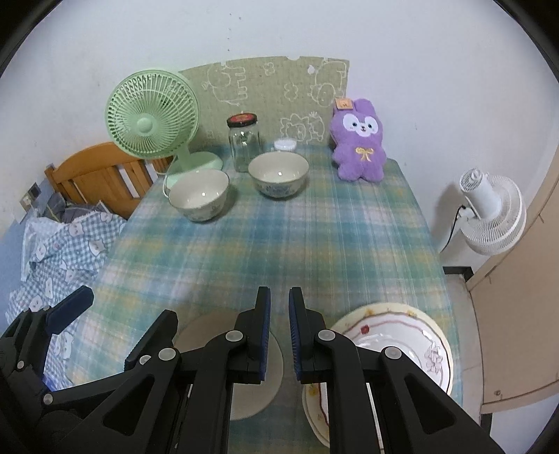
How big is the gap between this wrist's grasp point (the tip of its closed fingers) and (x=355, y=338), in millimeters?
155

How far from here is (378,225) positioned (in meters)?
0.396

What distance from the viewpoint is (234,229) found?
16.00 inches

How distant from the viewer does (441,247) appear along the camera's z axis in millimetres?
622

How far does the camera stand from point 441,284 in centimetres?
30.2

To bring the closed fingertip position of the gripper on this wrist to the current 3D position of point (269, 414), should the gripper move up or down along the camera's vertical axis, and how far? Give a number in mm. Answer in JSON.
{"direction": "down", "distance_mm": 188}

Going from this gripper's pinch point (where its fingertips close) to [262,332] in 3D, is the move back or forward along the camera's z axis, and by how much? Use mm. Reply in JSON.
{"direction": "back", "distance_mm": 47}

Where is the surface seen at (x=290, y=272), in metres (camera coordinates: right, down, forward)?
(0.020, 0.054, 0.342)

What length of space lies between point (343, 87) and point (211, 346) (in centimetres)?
59.6

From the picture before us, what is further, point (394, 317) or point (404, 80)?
point (404, 80)

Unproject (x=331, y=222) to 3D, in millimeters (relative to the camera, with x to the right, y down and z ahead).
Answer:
(103, -32, 406)

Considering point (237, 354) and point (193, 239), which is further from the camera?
point (193, 239)

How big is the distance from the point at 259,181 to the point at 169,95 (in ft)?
0.803

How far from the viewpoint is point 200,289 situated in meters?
0.329

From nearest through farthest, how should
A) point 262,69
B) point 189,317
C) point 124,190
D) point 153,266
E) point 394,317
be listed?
1. point 394,317
2. point 189,317
3. point 153,266
4. point 262,69
5. point 124,190

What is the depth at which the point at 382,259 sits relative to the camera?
1.135 feet

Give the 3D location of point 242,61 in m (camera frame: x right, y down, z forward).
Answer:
(-0.090, -0.449, 0.402)

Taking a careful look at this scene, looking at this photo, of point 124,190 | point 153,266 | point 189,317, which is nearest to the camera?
point 189,317

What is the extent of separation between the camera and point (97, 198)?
0.782 meters

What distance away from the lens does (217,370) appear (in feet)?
0.195

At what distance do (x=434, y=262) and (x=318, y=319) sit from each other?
36.9cm

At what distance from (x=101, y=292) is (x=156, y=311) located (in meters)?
0.159

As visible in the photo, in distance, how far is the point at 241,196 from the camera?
46.7 centimetres

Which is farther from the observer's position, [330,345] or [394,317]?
[394,317]

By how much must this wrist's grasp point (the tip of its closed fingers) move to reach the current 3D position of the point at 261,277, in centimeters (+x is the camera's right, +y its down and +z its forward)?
(-2.8, 2.4, 21.1)

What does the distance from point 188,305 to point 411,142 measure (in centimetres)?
70.7

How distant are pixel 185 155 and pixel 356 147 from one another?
42.5 centimetres
